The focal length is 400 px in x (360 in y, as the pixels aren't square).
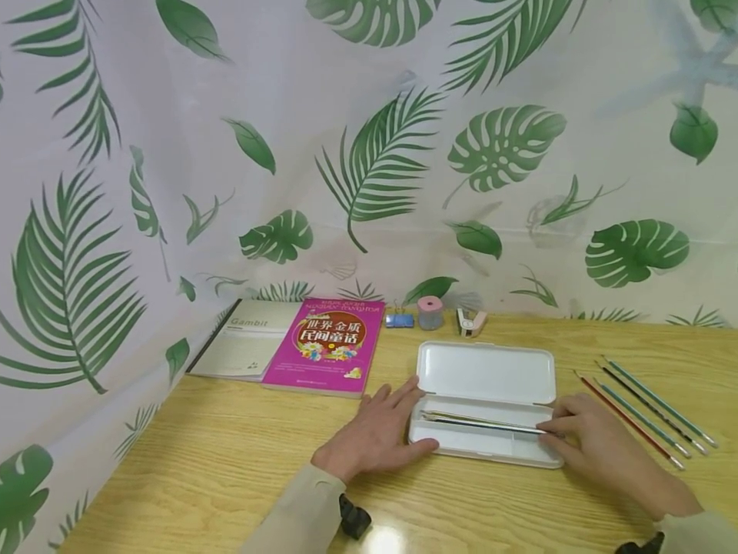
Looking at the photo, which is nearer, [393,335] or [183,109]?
[183,109]

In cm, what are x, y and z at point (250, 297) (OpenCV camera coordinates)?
(-24.6, 4.7, 83.7)

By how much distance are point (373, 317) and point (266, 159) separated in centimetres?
36.1

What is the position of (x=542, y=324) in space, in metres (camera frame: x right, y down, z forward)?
(0.314, 0.095, 0.711)

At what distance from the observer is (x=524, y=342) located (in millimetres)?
671

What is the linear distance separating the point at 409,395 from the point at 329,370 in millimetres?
149

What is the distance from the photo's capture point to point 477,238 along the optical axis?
63.0 cm

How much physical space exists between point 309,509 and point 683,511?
0.363 metres

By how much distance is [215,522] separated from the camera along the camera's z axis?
0.496 m

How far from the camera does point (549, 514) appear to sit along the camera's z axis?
1.497ft

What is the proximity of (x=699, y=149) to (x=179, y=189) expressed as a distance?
2.271 ft

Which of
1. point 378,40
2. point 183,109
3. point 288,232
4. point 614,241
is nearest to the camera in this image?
point 378,40

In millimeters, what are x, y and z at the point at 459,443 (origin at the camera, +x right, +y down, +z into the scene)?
(122, 248, 530)

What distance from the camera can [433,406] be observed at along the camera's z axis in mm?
580

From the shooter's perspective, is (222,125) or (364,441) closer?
(364,441)

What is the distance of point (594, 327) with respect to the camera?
27.39 inches

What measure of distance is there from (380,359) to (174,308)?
1.073ft

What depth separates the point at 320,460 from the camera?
1.497 feet

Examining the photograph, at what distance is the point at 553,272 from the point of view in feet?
2.150

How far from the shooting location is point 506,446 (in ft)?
1.722

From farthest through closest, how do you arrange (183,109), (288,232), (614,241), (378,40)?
(288,232)
(614,241)
(183,109)
(378,40)

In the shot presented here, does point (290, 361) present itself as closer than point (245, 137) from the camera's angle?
No

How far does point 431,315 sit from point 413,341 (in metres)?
0.060
